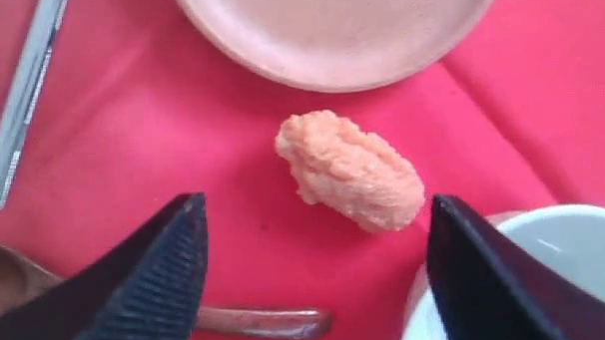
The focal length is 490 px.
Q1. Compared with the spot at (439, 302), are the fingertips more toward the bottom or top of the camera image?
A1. top

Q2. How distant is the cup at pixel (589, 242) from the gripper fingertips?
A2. approximately 13.9 centimetres

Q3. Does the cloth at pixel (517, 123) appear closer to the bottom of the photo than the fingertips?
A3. no

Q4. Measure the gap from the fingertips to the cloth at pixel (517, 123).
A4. approximately 14.5 centimetres

